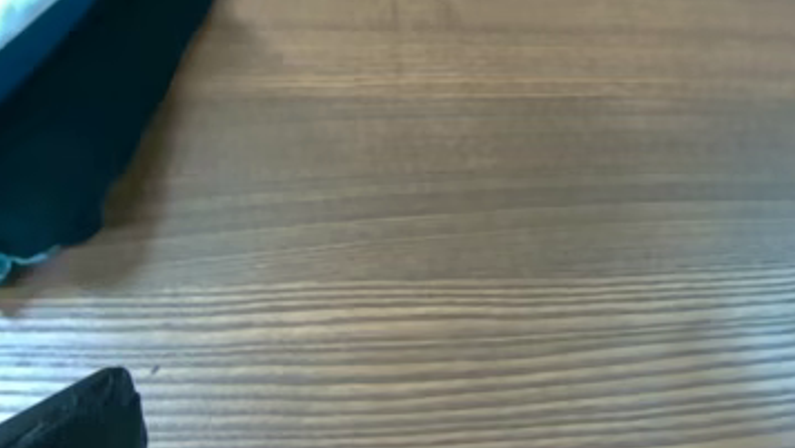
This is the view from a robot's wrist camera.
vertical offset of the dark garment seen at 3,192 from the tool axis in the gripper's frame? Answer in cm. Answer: 8.4 centimeters down
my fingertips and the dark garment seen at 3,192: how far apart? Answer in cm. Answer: 31.0 centimeters
